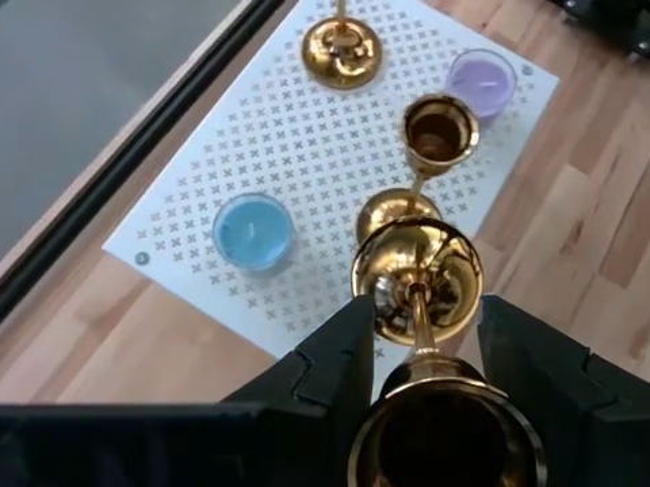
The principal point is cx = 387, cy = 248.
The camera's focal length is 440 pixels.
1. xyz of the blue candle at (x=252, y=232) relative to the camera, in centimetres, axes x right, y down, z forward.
(-8.8, -1.0, 28.9)
